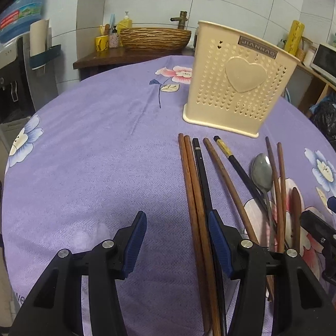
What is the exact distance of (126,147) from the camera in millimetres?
192

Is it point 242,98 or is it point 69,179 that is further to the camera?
point 242,98

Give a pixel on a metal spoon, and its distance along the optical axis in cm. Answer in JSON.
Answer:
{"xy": [261, 170], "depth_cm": 17.3}

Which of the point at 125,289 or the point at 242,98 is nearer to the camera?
the point at 125,289

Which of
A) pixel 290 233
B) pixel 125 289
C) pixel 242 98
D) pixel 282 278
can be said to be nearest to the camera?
pixel 282 278

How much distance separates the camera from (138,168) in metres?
0.173

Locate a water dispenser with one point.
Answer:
(9,85)

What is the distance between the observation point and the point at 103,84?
0.304 m

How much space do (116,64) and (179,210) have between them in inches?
29.59

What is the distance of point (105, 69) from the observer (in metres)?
0.650

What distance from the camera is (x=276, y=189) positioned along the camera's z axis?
0.165 m

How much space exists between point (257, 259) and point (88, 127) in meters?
0.246

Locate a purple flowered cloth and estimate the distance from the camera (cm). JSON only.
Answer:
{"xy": [86, 155], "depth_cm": 17.8}

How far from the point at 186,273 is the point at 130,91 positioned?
0.310m

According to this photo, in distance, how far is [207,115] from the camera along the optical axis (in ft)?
0.738

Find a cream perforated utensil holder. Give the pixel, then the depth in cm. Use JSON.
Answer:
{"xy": [237, 85], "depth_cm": 17.5}

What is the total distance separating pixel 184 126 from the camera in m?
0.229

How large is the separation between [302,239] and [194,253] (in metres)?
0.143

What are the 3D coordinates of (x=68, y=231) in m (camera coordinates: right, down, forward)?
(-0.095, 0.058, 0.119)

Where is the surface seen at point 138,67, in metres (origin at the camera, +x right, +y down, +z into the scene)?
(-0.093, -0.302, 0.402)

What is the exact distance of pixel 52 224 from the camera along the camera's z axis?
119 mm
